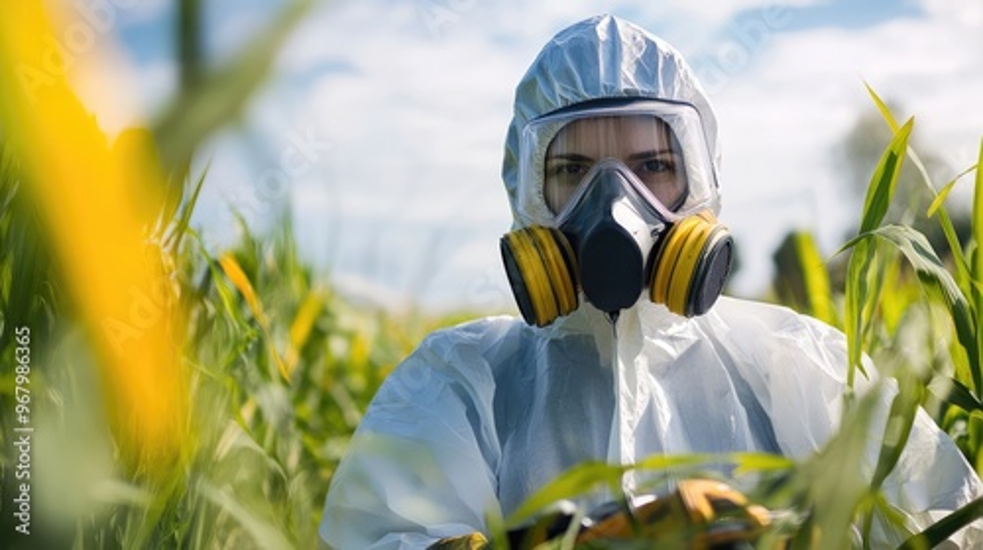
Exceeds 1 foot in width: the respirator mask seen at (616,213)?
Answer:
no
In this image, is the protective suit hood seen at (596,79) narrower than 0.79 feet?
Answer:
yes
